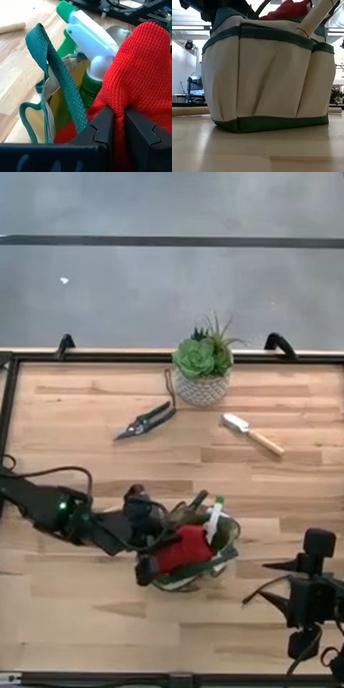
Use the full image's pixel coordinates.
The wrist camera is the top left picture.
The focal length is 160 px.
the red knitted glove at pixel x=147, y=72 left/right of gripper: Right
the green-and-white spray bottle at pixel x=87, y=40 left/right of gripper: Left
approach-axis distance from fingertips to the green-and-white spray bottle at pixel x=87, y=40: 61 mm
